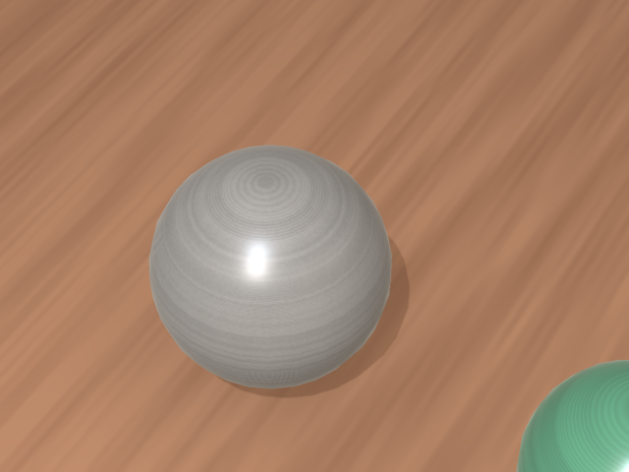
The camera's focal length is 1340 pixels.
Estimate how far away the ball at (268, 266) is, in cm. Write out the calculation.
Physical span ~ 6.5 cm
Opposite edges: (177, 343), (363, 188)
Apparent span = sqrt((363 - 177)**2 + (343 - 188)**2) = 242 px
Distance = focal length * physical span / apparent span = 1340 * 6.5 / 242 = 36.0 cm
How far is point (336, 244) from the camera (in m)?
0.342
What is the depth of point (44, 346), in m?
0.394
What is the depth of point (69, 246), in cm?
42.0
